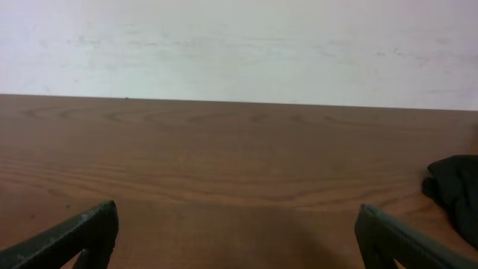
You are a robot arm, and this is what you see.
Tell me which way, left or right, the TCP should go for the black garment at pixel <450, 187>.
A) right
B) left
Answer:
A)
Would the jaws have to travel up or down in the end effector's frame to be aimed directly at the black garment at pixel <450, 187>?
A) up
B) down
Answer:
B)
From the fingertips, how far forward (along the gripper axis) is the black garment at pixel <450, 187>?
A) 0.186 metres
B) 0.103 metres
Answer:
A)
